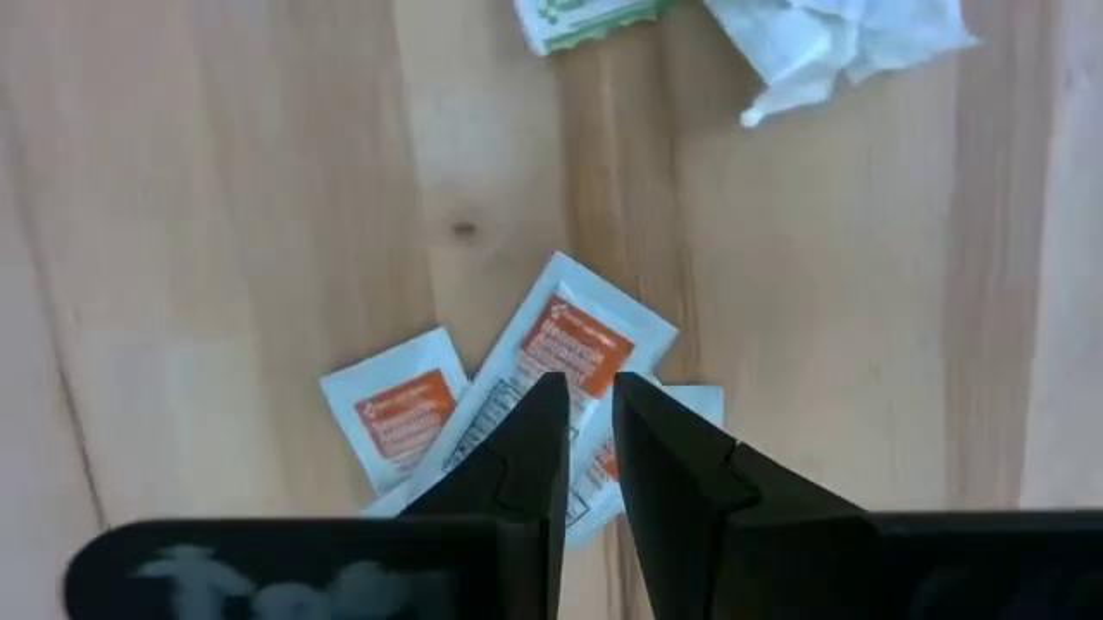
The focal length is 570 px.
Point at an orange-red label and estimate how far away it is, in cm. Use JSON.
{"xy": [404, 414], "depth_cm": 13.1}
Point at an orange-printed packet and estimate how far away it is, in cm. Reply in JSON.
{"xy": [583, 333], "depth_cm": 12.6}
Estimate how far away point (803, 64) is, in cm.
9.9
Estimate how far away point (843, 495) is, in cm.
13.0
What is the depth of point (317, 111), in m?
0.119
